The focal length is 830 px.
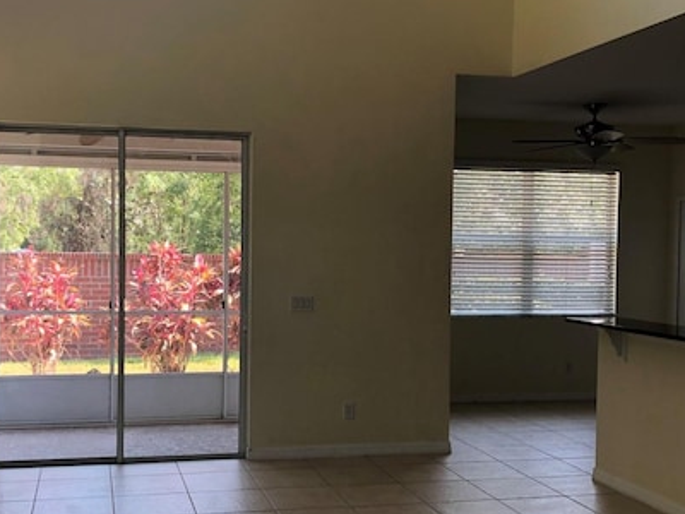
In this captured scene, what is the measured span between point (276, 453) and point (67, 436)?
1.53 m

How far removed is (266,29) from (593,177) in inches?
160

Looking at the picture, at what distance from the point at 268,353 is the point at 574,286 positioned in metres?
3.85

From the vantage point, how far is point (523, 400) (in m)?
8.09

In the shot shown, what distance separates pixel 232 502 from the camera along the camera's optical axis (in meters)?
4.62

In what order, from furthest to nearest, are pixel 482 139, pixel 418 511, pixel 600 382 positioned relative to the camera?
1. pixel 482 139
2. pixel 600 382
3. pixel 418 511

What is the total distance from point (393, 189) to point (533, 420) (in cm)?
265

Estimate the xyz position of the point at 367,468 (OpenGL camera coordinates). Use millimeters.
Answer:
(162, -1397, -5464)

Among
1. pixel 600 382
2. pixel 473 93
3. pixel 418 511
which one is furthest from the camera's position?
pixel 473 93

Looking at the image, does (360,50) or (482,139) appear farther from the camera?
(482,139)

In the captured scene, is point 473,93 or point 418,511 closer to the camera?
point 418,511

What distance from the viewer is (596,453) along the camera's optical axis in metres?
5.42

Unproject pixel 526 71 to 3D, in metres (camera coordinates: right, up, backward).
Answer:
(1.26, 1.28, -5.86)

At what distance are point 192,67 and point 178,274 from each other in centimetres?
141

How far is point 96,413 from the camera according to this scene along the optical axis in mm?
5826

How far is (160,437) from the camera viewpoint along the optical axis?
5.88 metres

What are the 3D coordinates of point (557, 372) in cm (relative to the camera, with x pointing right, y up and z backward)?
(208, -113, -822)

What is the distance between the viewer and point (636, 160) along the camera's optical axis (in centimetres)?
840

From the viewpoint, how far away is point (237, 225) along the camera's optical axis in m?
5.79

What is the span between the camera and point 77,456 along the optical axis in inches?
215

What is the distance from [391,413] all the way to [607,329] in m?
1.58

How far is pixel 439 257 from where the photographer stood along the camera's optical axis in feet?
19.5

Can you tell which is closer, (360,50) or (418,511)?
(418,511)
